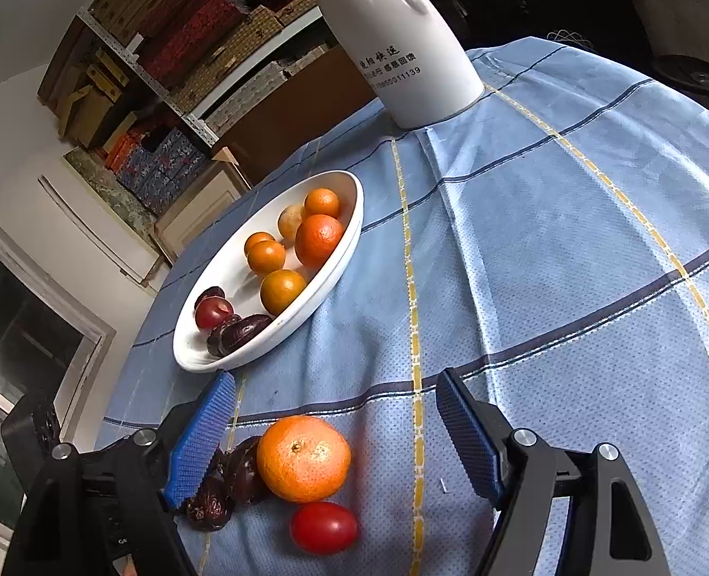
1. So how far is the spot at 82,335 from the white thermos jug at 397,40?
Measured point to point, the spot at 82,335 and the white thermos jug at 397,40 are 160.2 cm apart.
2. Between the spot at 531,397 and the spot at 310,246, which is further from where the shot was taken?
Given the spot at 310,246 and the spot at 531,397, the farther one from the lens is the spot at 310,246.
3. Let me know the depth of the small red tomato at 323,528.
From where the picture was taken, the small red tomato at 323,528 is about 11.2 cm away.
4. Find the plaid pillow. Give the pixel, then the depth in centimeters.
I can't find the plaid pillow in this picture.
